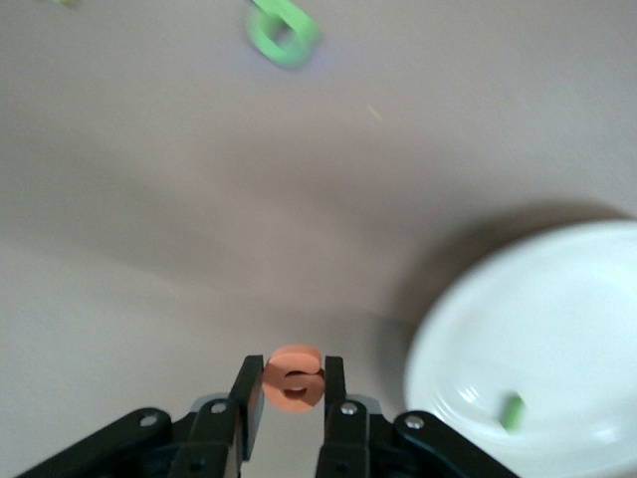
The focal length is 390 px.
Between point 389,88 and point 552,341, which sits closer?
point 389,88

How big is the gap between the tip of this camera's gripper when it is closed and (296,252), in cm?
7.9

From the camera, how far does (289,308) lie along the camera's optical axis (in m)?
0.24

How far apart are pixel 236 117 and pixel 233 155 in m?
0.02

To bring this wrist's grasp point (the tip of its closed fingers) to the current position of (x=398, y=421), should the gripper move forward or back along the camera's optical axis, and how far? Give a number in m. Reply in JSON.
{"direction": "back", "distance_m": 0.054}

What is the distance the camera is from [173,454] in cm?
10.4

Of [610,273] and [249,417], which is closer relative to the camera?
[249,417]

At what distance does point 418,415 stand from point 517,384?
0.19 m

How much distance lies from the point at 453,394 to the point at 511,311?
72 millimetres

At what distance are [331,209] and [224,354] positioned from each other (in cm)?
12.3

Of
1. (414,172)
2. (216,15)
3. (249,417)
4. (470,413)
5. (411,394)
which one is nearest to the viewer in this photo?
(249,417)

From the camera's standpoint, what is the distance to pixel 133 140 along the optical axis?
7.73 inches

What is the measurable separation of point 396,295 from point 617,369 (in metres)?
0.16

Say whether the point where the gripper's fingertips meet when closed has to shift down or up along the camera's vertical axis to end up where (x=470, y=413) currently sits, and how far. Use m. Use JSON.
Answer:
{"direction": "down", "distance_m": 0.061}

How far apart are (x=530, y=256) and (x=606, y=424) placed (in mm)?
159

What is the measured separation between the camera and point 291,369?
151mm

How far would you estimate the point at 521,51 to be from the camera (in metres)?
0.18

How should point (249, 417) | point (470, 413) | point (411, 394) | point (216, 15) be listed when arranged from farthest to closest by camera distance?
point (470, 413)
point (411, 394)
point (216, 15)
point (249, 417)

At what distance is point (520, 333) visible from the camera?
239 mm

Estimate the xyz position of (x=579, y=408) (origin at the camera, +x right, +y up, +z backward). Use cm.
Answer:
(18.0, -11.7, -26.5)

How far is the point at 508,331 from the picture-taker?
0.24m

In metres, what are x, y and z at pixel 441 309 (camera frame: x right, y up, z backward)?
(0.066, -0.038, -0.211)

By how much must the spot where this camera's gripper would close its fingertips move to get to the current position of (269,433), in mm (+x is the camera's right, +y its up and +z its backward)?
(-28, -84, -121)

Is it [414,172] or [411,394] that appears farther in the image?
[411,394]

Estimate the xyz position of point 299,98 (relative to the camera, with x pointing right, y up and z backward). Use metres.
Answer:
(-0.011, 0.069, -0.188)

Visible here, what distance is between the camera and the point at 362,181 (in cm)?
20.5

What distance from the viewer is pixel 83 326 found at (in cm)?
24.5
